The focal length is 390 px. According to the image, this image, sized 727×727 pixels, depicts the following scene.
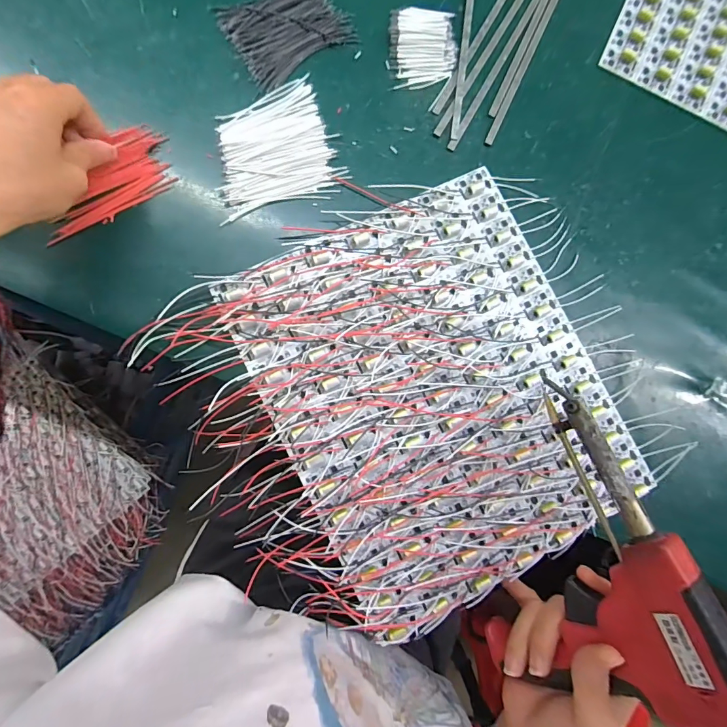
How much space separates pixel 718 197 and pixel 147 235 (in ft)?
1.60

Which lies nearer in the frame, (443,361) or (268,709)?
(268,709)

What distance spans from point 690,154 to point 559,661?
426 millimetres

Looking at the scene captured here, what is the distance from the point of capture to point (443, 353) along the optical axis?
0.30m

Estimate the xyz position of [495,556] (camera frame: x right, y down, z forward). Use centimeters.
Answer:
(9.8, 14.3, 29.1)

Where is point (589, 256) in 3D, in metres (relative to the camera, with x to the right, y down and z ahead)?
(0.190, -0.090, 0.329)

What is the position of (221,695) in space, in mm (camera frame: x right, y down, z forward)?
(-73, 171, 202)

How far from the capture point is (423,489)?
29.0 cm

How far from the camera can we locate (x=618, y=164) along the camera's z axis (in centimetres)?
34.4

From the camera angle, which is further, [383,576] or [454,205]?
[454,205]

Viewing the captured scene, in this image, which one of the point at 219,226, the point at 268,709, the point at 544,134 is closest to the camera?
the point at 268,709

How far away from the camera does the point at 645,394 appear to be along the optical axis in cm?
31.4

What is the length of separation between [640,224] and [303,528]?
14.81 inches

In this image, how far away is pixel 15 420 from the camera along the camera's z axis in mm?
526

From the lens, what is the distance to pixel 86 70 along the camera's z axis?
0.30m

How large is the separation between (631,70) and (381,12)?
23.1 cm

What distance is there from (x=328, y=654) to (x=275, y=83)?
0.42 meters

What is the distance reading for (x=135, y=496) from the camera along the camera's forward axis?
54.1 cm

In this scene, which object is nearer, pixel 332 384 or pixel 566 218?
pixel 332 384

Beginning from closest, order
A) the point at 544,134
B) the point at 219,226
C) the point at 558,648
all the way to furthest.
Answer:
the point at 558,648, the point at 219,226, the point at 544,134

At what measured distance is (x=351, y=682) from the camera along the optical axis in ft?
0.76

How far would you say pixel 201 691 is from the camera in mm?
203

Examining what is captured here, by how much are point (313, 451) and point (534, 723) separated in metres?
0.23
